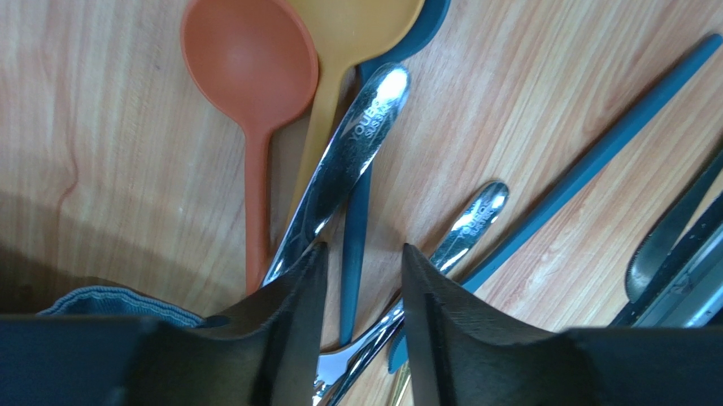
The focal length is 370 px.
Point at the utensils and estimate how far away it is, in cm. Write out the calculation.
Position in the image: (357, 144)
Edge pixels: (317, 166), (353, 186)
Span in the image = sqrt((353 - 317)^2 + (186 - 166)^2) = 41 px
Real span: about 1.5 cm
Depth = focal length * real span / span in the image = 370 * 1.5 / 41 = 13.5 cm
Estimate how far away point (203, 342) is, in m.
0.040
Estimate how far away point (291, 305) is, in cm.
8.3
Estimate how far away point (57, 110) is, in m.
0.122
